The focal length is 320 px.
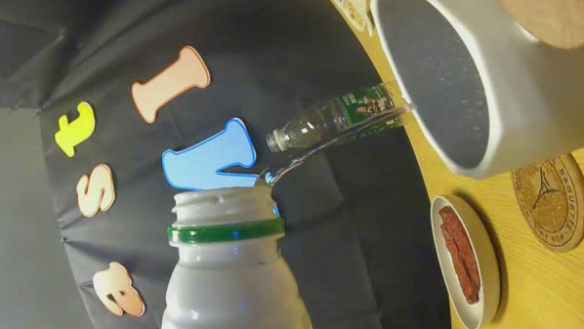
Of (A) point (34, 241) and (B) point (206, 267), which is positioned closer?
(B) point (206, 267)

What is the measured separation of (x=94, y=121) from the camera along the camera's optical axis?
995 mm

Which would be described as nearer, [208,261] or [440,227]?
[208,261]

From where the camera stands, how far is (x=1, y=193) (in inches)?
39.00

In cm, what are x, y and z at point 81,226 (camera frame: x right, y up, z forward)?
(-79.3, -23.4, 100.5)

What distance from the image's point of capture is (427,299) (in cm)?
64.2

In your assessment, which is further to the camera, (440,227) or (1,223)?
(1,223)

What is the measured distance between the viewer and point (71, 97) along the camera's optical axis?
1.020 m

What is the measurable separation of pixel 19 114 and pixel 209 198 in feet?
5.378

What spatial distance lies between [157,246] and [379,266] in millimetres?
648

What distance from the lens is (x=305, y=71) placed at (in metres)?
0.787

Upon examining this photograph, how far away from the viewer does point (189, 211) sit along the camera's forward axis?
95 millimetres

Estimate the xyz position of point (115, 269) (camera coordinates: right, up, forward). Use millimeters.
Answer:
(-617, -401, 941)

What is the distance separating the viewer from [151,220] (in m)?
0.897

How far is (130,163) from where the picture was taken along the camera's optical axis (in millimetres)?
935

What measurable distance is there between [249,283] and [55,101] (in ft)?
4.559

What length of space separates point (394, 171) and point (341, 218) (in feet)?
0.573

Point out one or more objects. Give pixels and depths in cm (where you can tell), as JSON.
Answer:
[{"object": "small plate", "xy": [464, 262], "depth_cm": 30.5}, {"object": "clear plastic bottle", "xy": [339, 114]}, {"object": "white cup", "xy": [516, 82]}, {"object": "round brown coaster", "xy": [551, 201]}]
